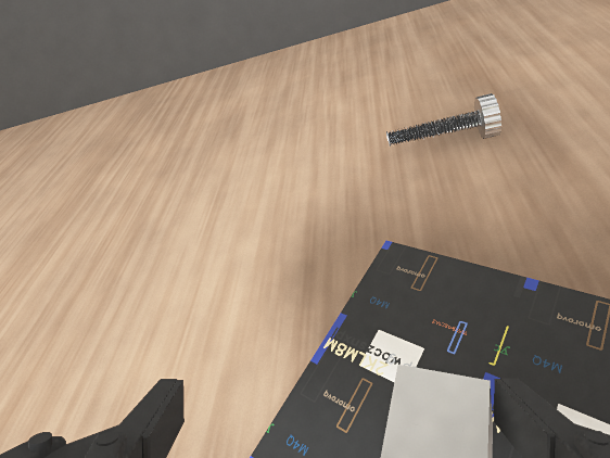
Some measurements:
In the image from the wrist camera, what shift lines the gripper up on the bolt? [centimetres] Round it.
11 cm right, then 11 cm up.
In the image from the wrist camera, what shift lines the gripper up on the spot at (426, 242)? [centimetres] Round it.
6 cm right, then 3 cm up.
In the image from the wrist camera, what shift lines the gripper up on the spot at (54, 410)? [centimetres] Round it.
15 cm left, then 6 cm down.
Along the direction of approach, how far does the bolt lie ahead of the tips? [centimetres] Round it.
~16 cm.
